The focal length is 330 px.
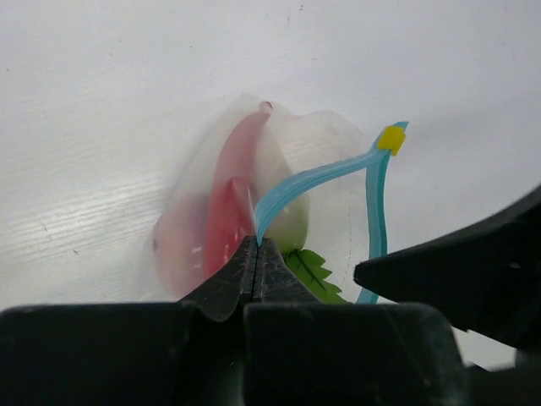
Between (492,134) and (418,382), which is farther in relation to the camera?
(492,134)

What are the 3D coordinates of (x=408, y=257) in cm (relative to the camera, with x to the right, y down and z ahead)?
(6.5, 2.4, 15.7)

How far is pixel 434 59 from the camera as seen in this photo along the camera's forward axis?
355 millimetres

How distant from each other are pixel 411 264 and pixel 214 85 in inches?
8.96

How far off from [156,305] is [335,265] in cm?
30.6

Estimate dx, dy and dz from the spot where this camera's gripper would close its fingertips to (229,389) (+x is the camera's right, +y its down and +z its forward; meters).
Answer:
(-0.003, 0.021, -0.083)

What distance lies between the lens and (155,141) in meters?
0.283

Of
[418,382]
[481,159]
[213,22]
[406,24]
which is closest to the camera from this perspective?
[418,382]

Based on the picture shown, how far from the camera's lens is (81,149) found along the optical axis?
10.59 inches

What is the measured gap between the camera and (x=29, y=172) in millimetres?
260

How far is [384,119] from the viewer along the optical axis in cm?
34.0

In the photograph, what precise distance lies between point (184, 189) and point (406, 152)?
0.229 m

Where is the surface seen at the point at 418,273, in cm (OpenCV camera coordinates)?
(7.0, 3.2, 15.8)

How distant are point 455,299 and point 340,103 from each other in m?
0.227

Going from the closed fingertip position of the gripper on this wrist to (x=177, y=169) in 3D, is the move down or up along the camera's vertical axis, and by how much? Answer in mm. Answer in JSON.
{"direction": "up", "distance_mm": 50}

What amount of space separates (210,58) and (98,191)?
0.151 m

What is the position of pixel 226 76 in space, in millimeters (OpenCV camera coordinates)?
(-42, -118, 298)

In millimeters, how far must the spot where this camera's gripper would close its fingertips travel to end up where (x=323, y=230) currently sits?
184

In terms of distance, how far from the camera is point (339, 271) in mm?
329

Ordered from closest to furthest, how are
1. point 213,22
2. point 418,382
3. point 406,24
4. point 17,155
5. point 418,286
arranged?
point 418,382 < point 418,286 < point 17,155 < point 213,22 < point 406,24

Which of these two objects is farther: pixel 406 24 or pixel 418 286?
pixel 406 24

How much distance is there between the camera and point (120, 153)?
27.7 cm

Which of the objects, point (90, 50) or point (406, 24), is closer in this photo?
point (90, 50)

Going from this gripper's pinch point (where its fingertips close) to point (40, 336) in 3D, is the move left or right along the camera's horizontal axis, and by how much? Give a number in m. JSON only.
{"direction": "left", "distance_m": 0.017}

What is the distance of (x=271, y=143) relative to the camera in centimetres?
30.4

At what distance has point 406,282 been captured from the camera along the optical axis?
16.3 cm

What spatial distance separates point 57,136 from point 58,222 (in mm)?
69
